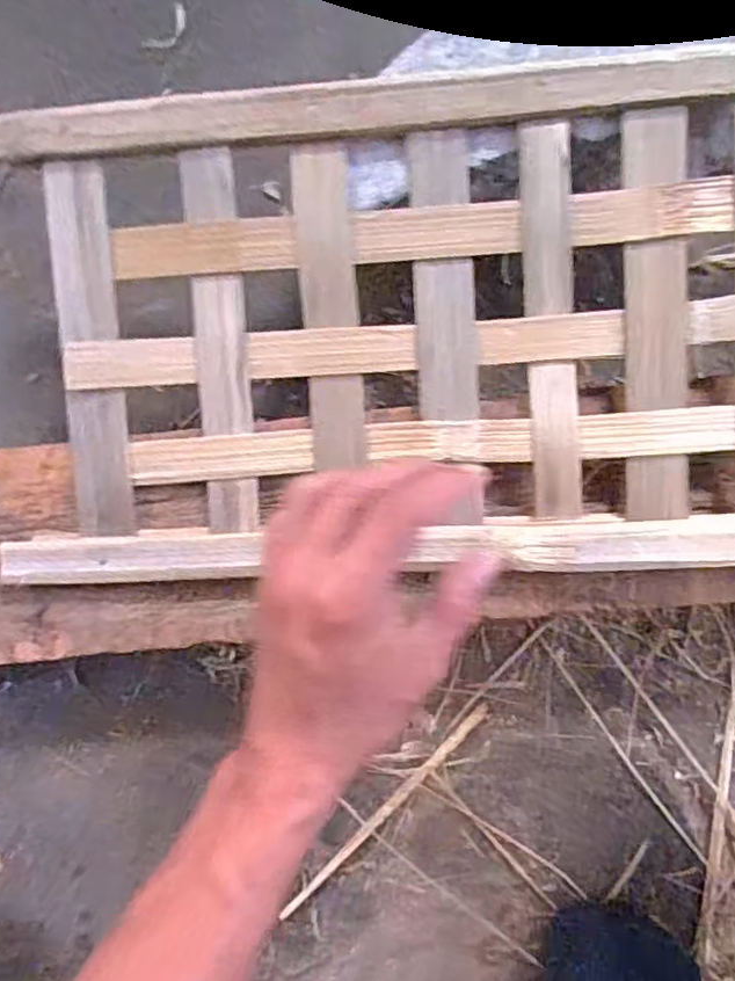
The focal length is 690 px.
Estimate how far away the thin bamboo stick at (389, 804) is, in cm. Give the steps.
Edge pixels: (487, 705), (278, 920)
True size ≈ 17.0 cm
Size in the image = sqrt((487 - 278)^2 + (920 - 705)^2) = 300 px
Distance from the camera = focal length * true size / size in the image = 690 * 17.0 / 300 = 39.1 cm
